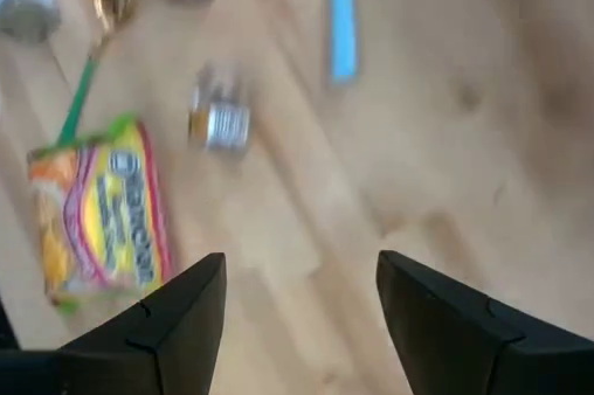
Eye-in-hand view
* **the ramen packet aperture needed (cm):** 10
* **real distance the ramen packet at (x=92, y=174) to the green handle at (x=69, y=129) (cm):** 9
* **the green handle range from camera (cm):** 33
